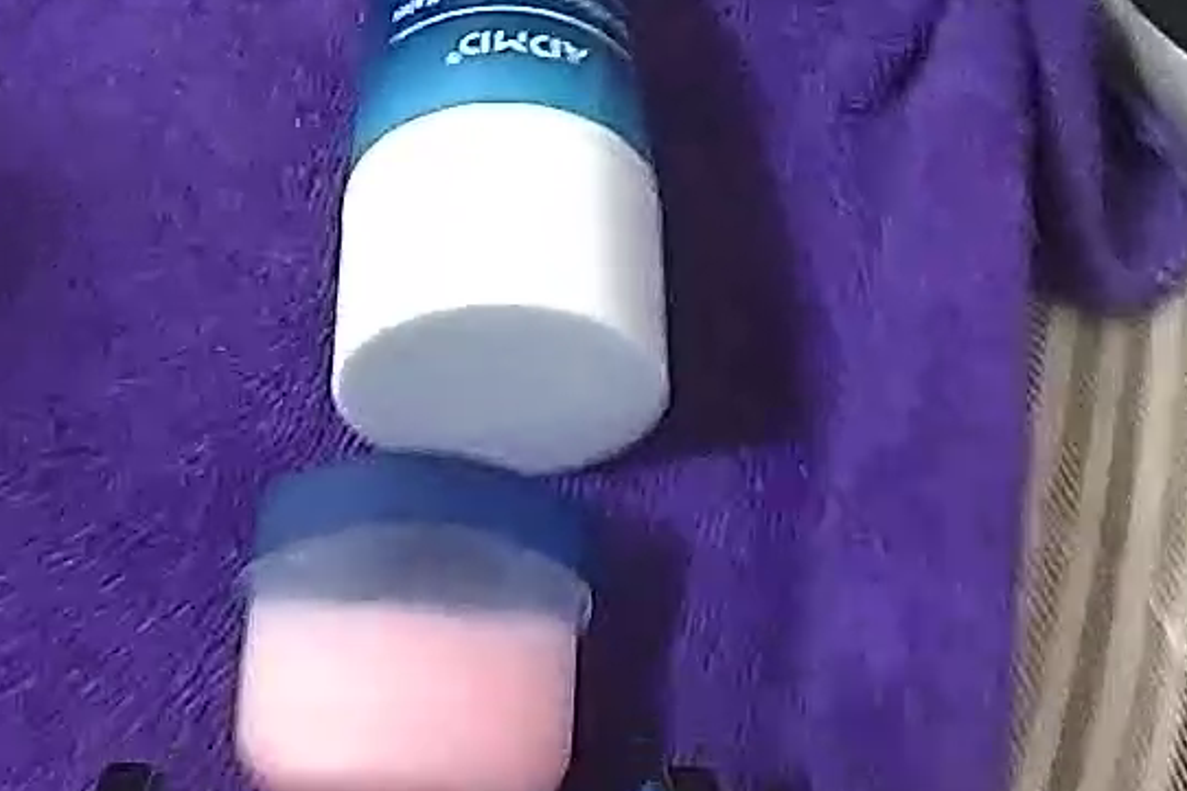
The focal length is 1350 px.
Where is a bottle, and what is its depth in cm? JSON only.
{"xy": [493, 310], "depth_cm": 13.1}
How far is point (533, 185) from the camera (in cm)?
13.6
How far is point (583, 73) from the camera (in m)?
0.145
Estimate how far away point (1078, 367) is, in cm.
17.0
